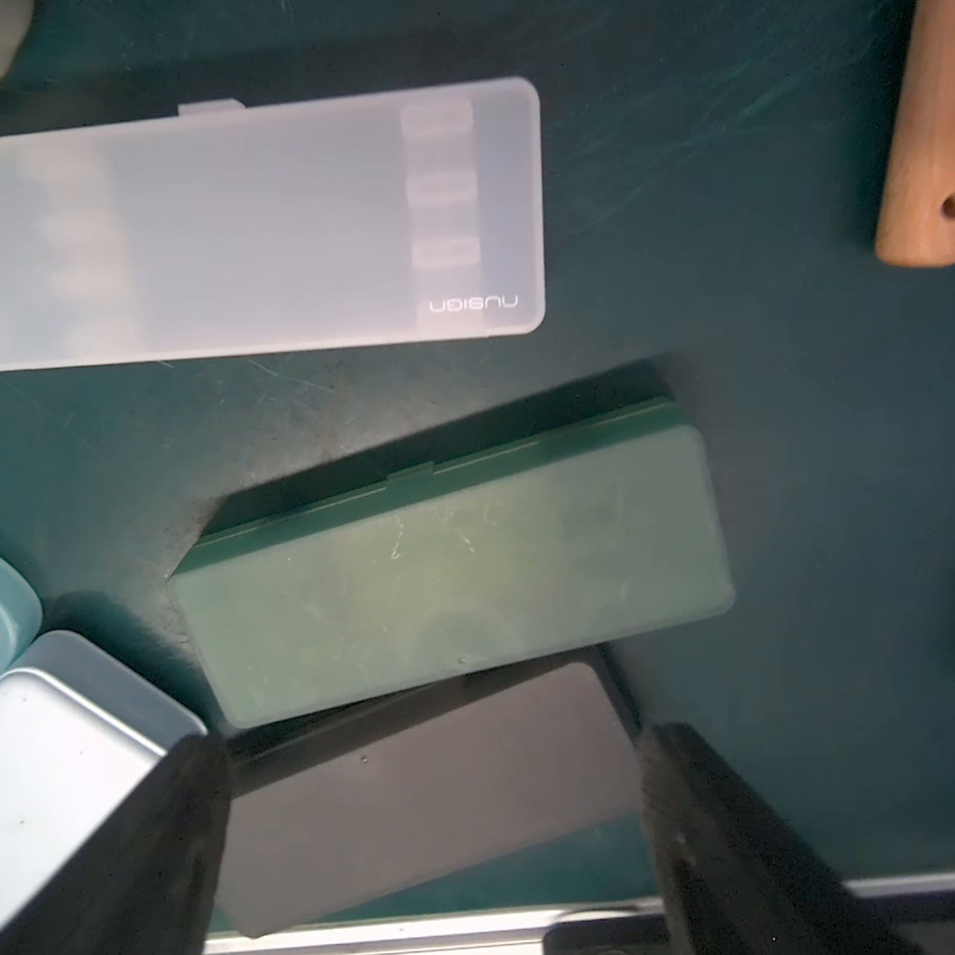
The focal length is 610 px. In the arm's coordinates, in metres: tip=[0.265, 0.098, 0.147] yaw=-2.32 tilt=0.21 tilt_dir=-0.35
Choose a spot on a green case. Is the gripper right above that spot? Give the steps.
Green case: at (551, 543)
Where the gripper would land: (463, 505)
Offset right in the picture ≈ 0.030 m
Offset up in the picture ≈ -0.012 m
Picture right, in the arm's axes = (cos(yaw), sin(yaw)) = (cos(-2.32), sin(-2.32)) = (-0.681, -0.732)
Picture up, in the arm's axes = (-sin(yaw), cos(yaw)) = (0.732, -0.681)
Move = offset right × picture right + offset up × picture up = 0.030 × (-0.681, -0.732) + (-0.012) × (0.732, -0.681) = (-0.029, -0.014) m
Goal = tip + move = (0.265, 0.098) + (-0.029, -0.014) = (0.236, 0.084) m
Distance to move = √((-0.029)² + (-0.014)²) = 0.032 m
Lined up (within 0.02 m)? 0.032 ≥ 0.02, so no
